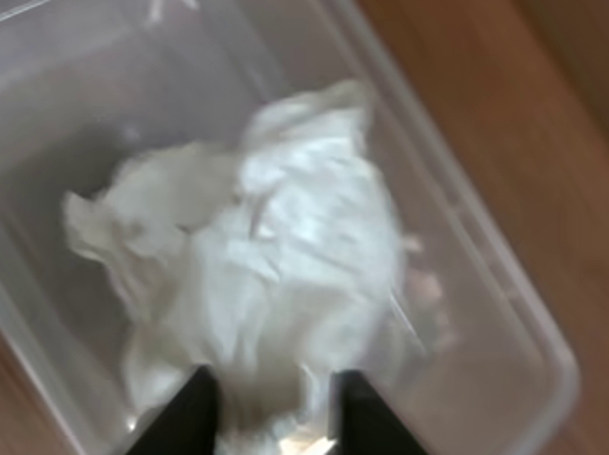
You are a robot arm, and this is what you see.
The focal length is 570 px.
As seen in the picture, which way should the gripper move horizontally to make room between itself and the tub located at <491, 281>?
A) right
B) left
B
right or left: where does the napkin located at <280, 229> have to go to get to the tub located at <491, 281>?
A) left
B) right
B
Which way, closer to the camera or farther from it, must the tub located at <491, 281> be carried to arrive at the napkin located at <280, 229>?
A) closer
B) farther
A
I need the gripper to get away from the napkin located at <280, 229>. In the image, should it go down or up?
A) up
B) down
B
